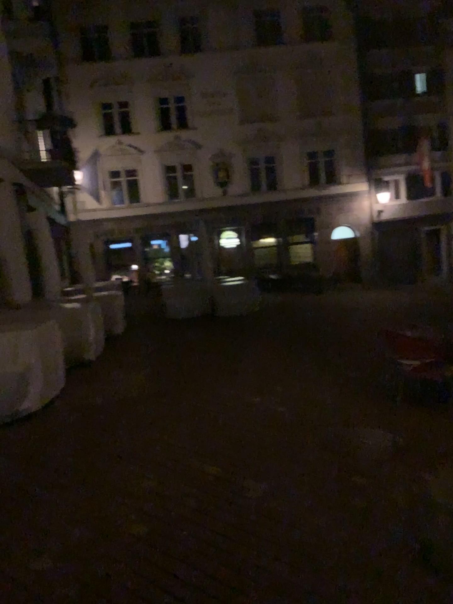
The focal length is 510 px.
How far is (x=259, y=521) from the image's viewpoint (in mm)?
3057

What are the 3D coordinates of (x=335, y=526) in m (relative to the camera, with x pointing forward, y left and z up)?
(2.97, -0.64, -1.36)

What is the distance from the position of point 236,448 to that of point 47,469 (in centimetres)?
149

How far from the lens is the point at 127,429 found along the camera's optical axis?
4703 millimetres

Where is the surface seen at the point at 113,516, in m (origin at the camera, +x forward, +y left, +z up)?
(3.15, 0.70, -1.38)

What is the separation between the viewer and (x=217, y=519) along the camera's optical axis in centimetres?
310

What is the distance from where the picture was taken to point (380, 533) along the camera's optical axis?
2877mm

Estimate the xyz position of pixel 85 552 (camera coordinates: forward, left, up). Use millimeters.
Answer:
(2775, 770, -1408)

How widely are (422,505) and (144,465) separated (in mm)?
2016

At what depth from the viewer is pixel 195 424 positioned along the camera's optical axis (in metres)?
4.79

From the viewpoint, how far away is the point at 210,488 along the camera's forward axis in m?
3.51

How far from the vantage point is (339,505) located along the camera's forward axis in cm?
322

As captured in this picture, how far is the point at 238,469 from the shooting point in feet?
12.5

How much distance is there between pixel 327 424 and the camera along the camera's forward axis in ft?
15.4
